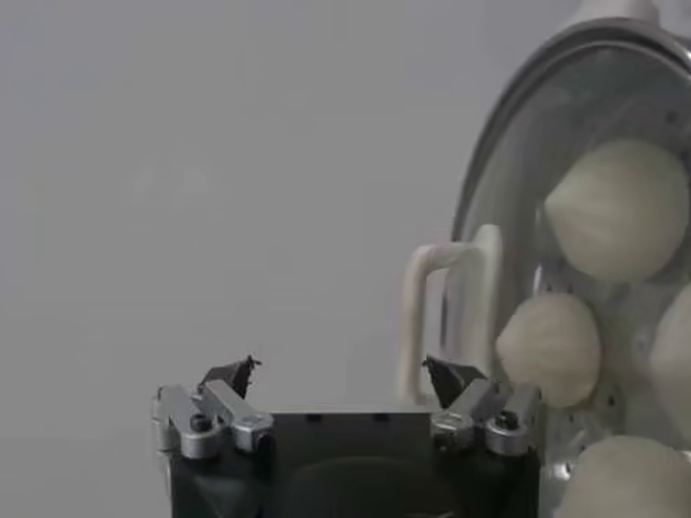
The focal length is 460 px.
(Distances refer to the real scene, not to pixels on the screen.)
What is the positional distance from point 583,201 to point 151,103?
48.9 centimetres

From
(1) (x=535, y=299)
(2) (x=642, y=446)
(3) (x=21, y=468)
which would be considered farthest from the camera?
(3) (x=21, y=468)

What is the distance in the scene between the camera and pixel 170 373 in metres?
0.540

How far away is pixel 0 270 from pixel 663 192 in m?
0.644

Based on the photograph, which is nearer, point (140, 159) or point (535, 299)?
point (535, 299)

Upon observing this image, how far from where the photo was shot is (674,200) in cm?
24.2

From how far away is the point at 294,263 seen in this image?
555 mm

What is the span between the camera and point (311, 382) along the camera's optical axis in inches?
21.87

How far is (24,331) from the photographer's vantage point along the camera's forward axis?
1.732 ft

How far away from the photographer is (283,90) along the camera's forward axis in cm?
55.5

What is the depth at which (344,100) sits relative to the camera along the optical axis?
559 mm

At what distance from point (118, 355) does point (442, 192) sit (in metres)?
0.435

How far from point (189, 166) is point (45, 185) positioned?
17.5 centimetres

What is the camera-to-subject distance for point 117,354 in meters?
0.535

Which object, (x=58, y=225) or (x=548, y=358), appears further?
(x=58, y=225)

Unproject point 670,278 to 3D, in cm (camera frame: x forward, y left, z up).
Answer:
(24.9, -16.8, -1.0)

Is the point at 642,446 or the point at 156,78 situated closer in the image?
the point at 642,446

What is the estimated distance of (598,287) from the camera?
1.003ft

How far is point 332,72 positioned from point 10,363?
0.522 metres

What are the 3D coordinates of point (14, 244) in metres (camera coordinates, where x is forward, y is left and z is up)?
(0.529, 0.399, 0.018)

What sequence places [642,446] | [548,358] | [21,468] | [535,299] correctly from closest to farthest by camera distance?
[642,446]
[548,358]
[535,299]
[21,468]

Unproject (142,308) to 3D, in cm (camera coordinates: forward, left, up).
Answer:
(53.9, 24.3, -6.0)

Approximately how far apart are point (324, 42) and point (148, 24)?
0.215 metres
